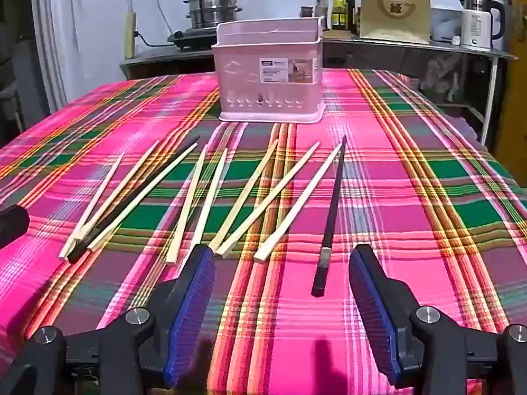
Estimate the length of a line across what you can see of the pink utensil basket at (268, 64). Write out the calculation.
Physical size: about 14.4 cm
Edge pixels: (217, 73), (322, 70)
Size in the image = sqrt((322 - 217)^2 + (73 - 70)^2) = 105 px
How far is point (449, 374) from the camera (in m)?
0.05
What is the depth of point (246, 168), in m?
0.33
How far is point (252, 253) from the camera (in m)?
0.22
